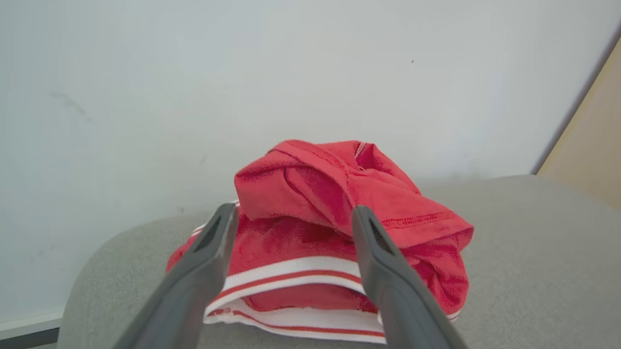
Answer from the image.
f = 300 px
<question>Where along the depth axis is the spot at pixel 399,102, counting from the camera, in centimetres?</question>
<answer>Approximately 58.4 centimetres</answer>
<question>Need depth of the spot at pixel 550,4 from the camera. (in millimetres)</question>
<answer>Approximately 643 millimetres</answer>
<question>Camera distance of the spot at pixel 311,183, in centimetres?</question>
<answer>Approximately 14.7 centimetres</answer>
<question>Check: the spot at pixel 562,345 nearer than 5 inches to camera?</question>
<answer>No</answer>
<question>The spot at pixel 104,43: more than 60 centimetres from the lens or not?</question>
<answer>No</answer>
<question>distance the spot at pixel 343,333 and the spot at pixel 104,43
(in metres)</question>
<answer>Approximately 0.387 metres</answer>
